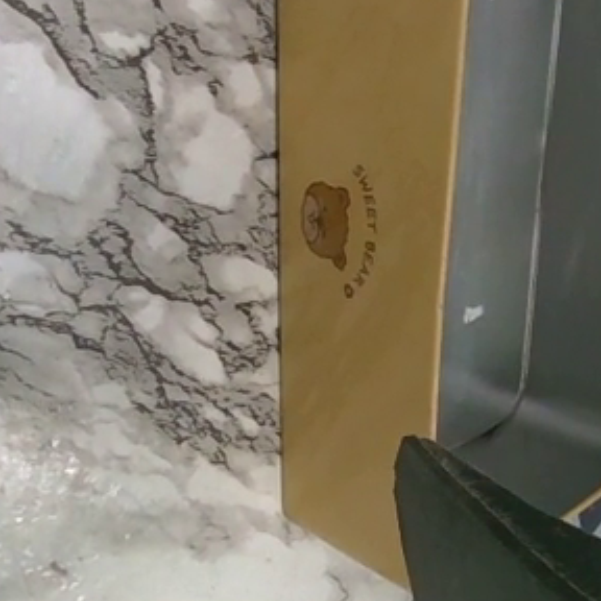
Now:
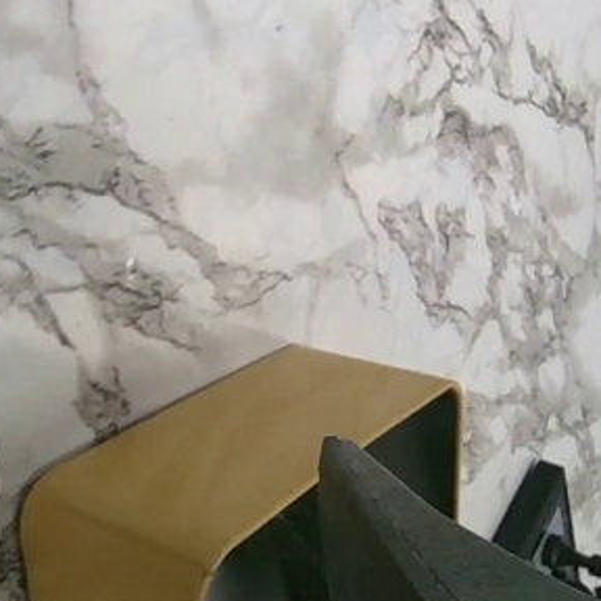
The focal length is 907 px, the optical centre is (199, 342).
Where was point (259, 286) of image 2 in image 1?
out of view
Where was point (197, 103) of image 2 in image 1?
out of view
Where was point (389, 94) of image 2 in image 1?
out of view
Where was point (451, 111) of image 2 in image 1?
out of view
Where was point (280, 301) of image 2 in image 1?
out of view
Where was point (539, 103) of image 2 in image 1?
out of view
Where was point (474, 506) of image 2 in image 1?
out of view
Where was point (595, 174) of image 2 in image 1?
out of view
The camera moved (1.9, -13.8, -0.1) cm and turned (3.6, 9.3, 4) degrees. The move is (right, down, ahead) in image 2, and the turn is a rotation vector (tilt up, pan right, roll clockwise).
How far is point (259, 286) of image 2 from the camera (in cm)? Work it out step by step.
In image 1: out of view, so can't triangulate
Depth by eye ~ 25.0 cm
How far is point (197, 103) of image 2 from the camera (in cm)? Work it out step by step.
In image 1: out of view, so can't triangulate
Depth by eye ~ 21.7 cm
